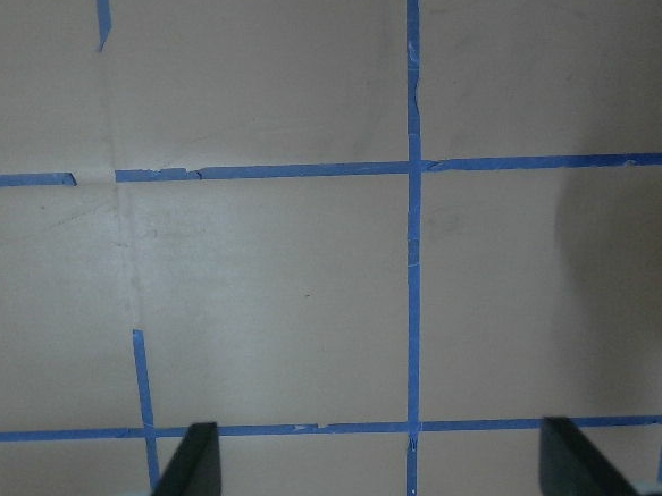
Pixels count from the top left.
> Guess how far the point at (195, 383) is from the lens. Measure in centimeters. Tell me briefly.
About 48.5 centimeters.
> Who's farther from the camera here, the point at (206, 141) or the point at (416, 488)? Tell me briefly.
The point at (416, 488) is further away.
> what's the real distance the point at (26, 198) to the point at (195, 383)
Measure in centimeters. Tell me briefly.
It's about 21.6 centimeters.
> The point at (660, 118) — depth (centimeters)? Tell me briefly.
41.9 centimeters from the camera.
> Need depth of the point at (26, 198) from the camera. Measure in centimeters. Tell me briefly.
44.8 centimeters from the camera.
> Estimate the distance between the camera and the point at (244, 170). Measure in centimeters. Tell me briefly.
Its depth is about 43.8 centimeters.
> Along the viewing direction, how far away is the point at (335, 267) (centimeters)? Tell me briefly.
It's roughly 45.6 centimeters from the lens.
